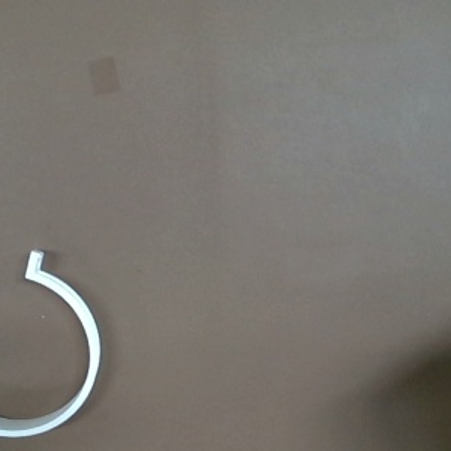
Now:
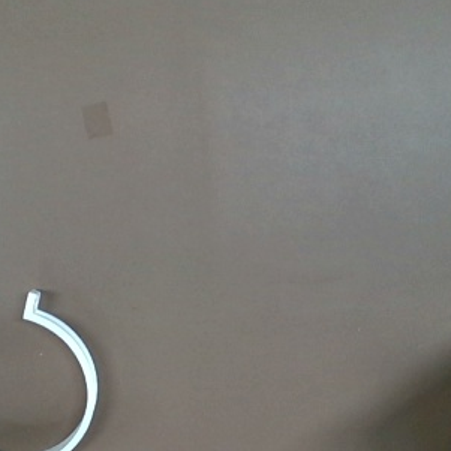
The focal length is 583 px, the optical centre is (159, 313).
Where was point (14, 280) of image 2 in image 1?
[15, 240]
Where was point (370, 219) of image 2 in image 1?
[381, 182]
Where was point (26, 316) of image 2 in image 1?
[28, 276]
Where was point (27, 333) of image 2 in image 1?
[29, 293]
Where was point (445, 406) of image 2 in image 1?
out of view
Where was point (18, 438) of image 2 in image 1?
[18, 402]
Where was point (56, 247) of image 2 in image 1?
[59, 206]
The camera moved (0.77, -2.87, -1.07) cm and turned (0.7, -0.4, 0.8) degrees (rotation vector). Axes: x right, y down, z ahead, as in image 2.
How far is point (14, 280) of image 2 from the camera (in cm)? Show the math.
In image 1: (15, 240)
Lens distortion: small
Without the rotation = (15, 240) rotated by (-0.7, 0.4, -0.8) degrees = (19, 249)
Shift in y = 249 - 280 = -31 px
Pixels from centre = 249 - 313 = -64 px
Depth = (focal length · move down - pixels from centre · move ahead) / shift = (583 · (-2.87) - (-64) · (-1.07)) / (-31) = (-1673.21 - 68.48) / (-31) = -1741.69 / (-31) = 56.2 cm
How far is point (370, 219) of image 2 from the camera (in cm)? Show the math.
In image 1: (381, 182)
Lens distortion: small
Without the rotation = (381, 182) rotated by (-0.7, 0.4, -0.8) degrees = (383, 186)
Shift in y = 186 - 219 = -33 px
Pixels from centre = 186 - 313 = -127 px
Depth = (focal length · move down - pixels from centre · move ahead) / shift = (583 · (-2.87) - (-127) · (-1.07)) / (-33) = (-1673.21 - 135.89) / (-33) = -1809.1 / (-33) = 54.8 cm
